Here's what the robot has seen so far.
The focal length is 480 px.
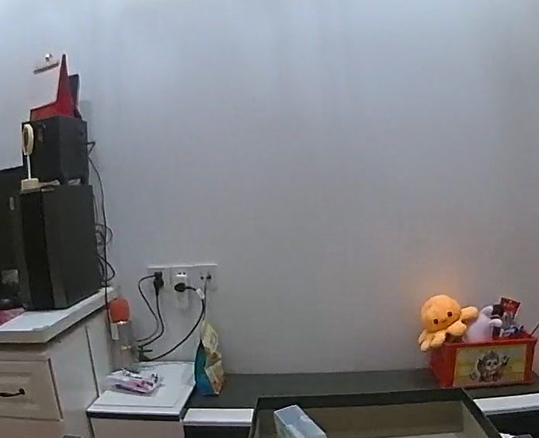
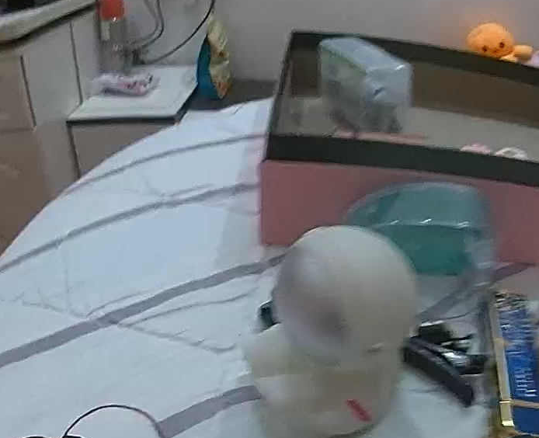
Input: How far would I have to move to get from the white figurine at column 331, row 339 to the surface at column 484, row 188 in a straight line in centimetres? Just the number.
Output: 13
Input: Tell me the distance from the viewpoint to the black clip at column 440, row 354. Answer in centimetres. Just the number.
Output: 16
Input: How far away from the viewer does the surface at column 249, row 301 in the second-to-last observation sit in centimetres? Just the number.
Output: 156
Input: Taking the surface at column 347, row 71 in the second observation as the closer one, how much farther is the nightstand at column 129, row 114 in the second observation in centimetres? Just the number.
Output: 78
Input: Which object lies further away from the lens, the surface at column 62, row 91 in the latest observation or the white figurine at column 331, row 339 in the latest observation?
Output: surface at column 62, row 91 in the latest observation
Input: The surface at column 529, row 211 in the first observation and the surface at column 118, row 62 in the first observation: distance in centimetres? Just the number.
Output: 150
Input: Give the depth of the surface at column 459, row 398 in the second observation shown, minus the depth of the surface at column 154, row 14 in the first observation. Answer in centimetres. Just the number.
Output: -139
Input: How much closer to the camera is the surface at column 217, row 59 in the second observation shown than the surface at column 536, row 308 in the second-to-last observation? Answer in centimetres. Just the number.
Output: 27
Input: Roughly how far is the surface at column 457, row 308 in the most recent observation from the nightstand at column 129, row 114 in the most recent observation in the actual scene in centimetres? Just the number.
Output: 104
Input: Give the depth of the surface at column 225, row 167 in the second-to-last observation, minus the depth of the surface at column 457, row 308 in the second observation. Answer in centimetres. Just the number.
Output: 135
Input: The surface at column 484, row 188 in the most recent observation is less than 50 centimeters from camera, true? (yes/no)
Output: yes
